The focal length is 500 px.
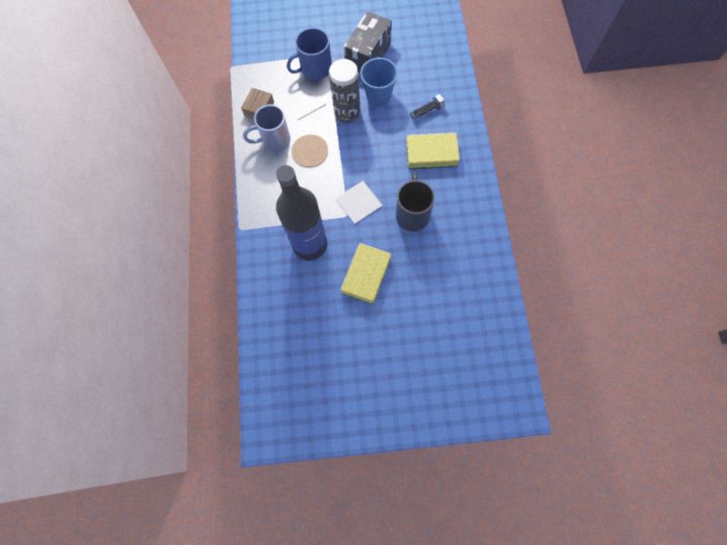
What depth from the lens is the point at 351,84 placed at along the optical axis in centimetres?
104.3

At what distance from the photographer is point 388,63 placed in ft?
3.678

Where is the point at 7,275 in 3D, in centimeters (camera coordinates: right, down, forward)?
(-61.5, 0.5, 86.0)

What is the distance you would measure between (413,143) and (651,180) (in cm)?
120.6

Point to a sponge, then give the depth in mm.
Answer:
(433, 151), 1101 mm

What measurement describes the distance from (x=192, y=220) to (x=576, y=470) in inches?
61.15

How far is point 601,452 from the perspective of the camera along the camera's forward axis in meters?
1.550

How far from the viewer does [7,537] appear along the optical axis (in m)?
1.518

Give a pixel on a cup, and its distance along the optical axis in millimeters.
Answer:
(379,77), 1166 millimeters

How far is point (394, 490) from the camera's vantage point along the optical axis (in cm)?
153.1

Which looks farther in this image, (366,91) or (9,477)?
(366,91)

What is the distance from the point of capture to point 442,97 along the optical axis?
114.2 centimetres

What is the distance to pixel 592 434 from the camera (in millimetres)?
1568

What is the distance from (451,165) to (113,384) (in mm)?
936

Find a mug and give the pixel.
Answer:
(414,202)

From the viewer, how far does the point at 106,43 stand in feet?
4.346

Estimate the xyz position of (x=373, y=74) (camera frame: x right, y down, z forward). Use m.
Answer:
(0.022, -0.459, 1.155)

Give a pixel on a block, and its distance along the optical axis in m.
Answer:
[255,102], 1.150 m

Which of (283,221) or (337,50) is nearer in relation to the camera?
(283,221)

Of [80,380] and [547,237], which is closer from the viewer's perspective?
[80,380]

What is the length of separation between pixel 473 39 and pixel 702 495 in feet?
6.005
